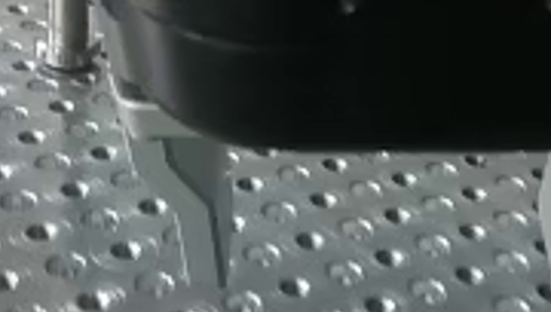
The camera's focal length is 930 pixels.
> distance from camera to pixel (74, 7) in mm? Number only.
286
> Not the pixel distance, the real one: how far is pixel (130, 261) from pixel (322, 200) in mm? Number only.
59
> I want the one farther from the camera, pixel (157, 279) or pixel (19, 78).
pixel (19, 78)
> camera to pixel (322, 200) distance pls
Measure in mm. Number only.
247
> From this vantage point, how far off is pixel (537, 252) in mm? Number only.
235
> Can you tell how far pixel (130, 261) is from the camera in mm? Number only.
212
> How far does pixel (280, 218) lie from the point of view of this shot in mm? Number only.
237
